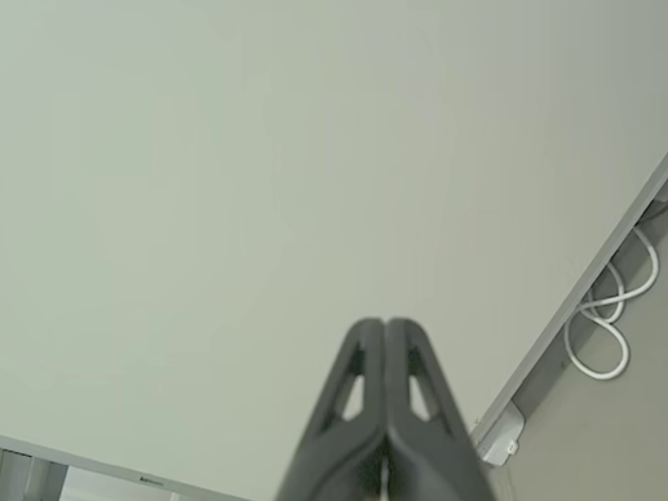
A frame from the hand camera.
**Question:** What is the distance between the camera and pixel x=39, y=57, in mm?
**Answer:** About 674 mm

**Question:** how far away is pixel x=110, y=226 from the camera in this shot
Use mm.
**Answer:** About 762 mm

**Question:** Depth-wise, which is further back, pixel x=89, y=407 or pixel x=430, y=220?
**Answer:** Pixel x=89, y=407

**Question:** Check whether the distance from the camera to pixel x=607, y=87 is below 400 mm. (Y/N)
**Answer:** N

